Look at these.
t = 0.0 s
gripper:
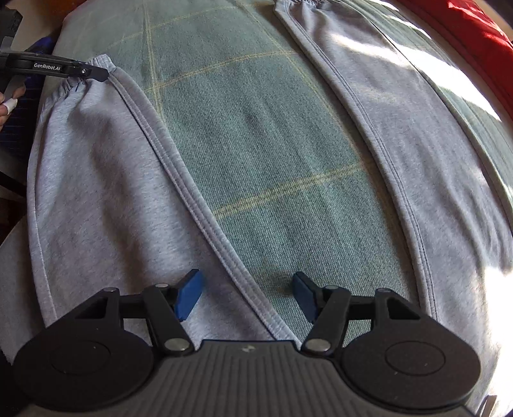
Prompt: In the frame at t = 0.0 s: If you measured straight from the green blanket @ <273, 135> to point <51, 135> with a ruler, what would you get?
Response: About 9.9 in.

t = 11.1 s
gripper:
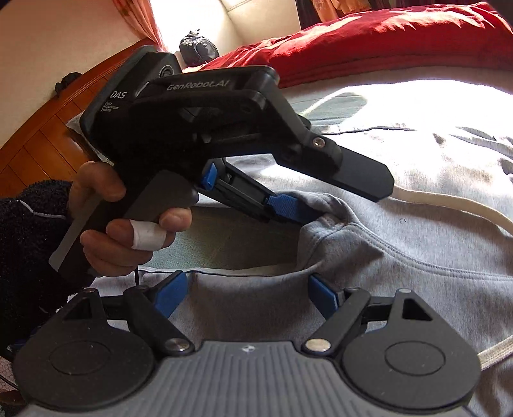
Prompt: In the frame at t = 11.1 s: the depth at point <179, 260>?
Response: About 12.3 in.

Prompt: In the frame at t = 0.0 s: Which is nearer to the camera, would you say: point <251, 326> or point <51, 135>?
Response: Point <251, 326>.

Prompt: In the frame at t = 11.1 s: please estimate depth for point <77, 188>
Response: About 5.5 in.

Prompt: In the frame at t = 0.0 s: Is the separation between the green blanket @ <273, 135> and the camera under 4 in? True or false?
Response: False.

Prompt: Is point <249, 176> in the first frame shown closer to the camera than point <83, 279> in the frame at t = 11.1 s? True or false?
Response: False.

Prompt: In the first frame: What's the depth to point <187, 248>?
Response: About 6.3 in.

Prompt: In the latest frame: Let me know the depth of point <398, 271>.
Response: About 5.9 in.

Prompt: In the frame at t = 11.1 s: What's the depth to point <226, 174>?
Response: About 6.9 in.

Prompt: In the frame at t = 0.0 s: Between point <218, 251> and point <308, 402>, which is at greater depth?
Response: Point <218, 251>.

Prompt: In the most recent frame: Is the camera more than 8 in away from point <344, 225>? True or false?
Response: False.

